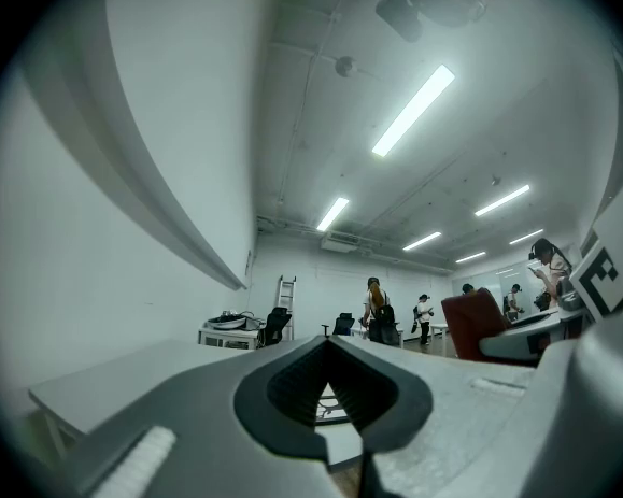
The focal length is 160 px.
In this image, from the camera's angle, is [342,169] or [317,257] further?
[317,257]

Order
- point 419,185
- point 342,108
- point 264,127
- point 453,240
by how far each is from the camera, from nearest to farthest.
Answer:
point 342,108 → point 264,127 → point 419,185 → point 453,240

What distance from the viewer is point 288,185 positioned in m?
3.007

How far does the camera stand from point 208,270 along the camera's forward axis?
1.549 meters

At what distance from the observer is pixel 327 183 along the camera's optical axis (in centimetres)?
289.5

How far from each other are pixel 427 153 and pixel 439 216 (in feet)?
7.800

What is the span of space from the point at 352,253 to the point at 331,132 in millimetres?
3509

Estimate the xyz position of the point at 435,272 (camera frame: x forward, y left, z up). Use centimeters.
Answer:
(575.6, -524.2, -99.1)

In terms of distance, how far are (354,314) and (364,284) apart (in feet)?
3.109

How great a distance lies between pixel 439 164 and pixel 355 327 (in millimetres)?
4200

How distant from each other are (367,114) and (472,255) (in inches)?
242.17

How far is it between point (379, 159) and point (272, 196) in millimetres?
2089

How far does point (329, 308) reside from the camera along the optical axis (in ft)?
13.224

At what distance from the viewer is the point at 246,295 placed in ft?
11.552

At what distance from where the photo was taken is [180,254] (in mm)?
972

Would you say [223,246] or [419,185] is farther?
[419,185]

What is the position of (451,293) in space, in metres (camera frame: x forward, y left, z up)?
(5.669, -6.263, -1.975)

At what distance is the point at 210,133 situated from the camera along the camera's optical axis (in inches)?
30.50

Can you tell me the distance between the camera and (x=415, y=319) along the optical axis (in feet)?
12.522

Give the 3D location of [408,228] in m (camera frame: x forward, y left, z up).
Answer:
(4.309, -2.854, 0.625)

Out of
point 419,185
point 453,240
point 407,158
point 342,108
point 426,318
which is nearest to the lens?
point 342,108

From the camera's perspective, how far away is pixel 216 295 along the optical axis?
187.6 centimetres
